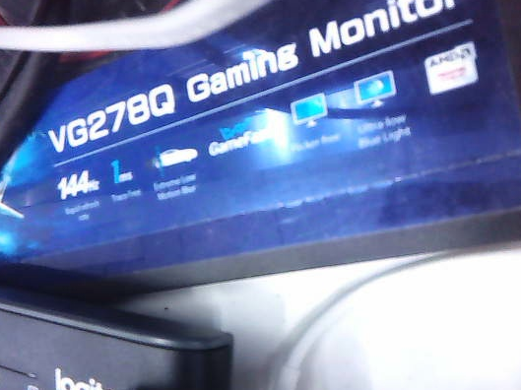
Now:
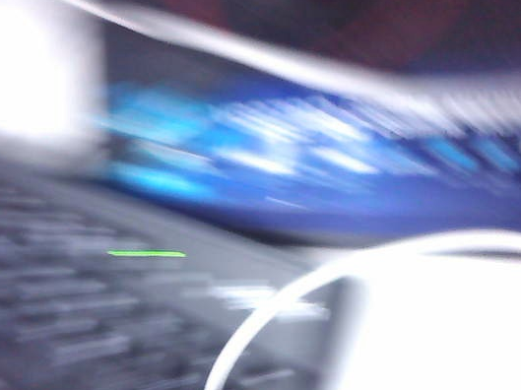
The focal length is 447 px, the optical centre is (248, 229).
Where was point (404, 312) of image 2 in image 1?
[310, 363]
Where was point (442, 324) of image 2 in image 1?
[367, 372]
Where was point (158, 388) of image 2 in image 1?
out of view
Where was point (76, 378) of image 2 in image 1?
out of view
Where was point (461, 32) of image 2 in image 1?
out of view
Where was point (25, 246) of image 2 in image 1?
out of view
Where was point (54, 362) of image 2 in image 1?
out of view
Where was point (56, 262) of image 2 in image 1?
out of view
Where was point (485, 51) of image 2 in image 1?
out of view
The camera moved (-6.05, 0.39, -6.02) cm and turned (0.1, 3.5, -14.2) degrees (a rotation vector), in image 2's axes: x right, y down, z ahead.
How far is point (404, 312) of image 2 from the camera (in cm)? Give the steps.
In image 1: (310, 363)
Lens distortion: small
With the camera's turn undone = (310, 363) rotated by (-0.1, -3.5, 14.2) degrees = (248, 371)
Disparity in x = 248 − 404 = -156 px
Pixels from centre = 248 − 248 = 0 px
Depth = (focal length × move right − pixels from centre × move ahead) / disparity = (447 × (-6.05) − 0 × (-6.02)) / (-156) = (-2704.35 − 0) / (-156) = -2704.35 / (-156) = 17.3 cm
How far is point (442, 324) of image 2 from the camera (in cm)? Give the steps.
In image 1: (367, 372)
Lens distortion: small
With the camera's turn undone = (367, 372) rotated by (-0.1, -3.5, 14.2) degrees = (300, 392)
Disparity in x = 300 − 442 = -142 px
Pixels from centre = 300 − 248 = 52 px
Depth = (focal length × move right − pixels from centre × move ahead) / disparity = (447 × (-6.05) − 52 × (-6.02)) / (-142) = (-2704.35 − (-313.04)) / (-142) = -2391.31 / (-142) = 16.8 cm
